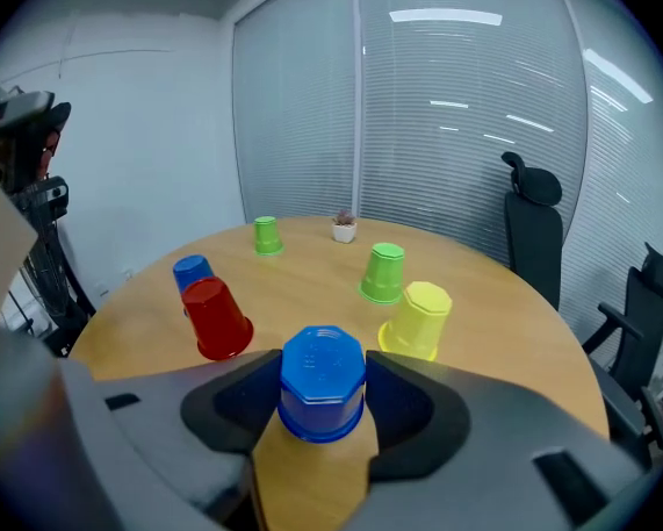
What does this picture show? It shows a gripper's view of colourful upturned cups on a wooden table in an office-like room.
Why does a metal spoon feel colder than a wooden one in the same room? Metal conducts heat away from your hand faster than wood does, so it feels colder even at the same temperature.
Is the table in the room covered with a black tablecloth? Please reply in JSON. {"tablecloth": false, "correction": "The table has no black tablecloth; its bare surface is a light wood colour."}
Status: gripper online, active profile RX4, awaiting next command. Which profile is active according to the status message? The active profile is RX4.
checking depth order, the upturned blue cup near (x=322, y=396) or the red cup near (x=217, y=317) nearer the camera? The upturned blue cup.
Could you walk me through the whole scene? A light wood table holds several brightly coloured upside-down cups and a small potted plant in a white pot. Black office chairs stand to the right, and blinds cover the large panels behind the table. The dark gripper of the robot or hand-held device reaches in from the bottom of the view.
